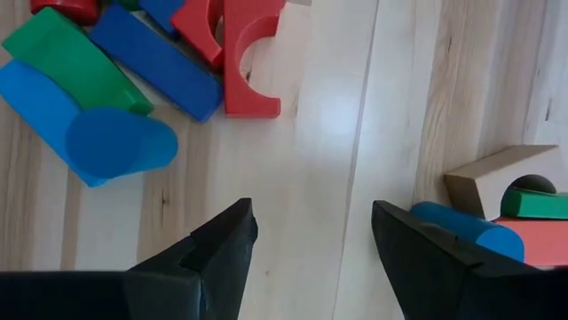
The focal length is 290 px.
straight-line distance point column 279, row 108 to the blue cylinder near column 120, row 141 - 7.7 centimetres
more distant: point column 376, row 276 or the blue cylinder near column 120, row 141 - point column 376, row 276
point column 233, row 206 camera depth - 9.8 centimetres
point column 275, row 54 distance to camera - 18.1 centimetres
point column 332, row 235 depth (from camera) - 19.5 centimetres
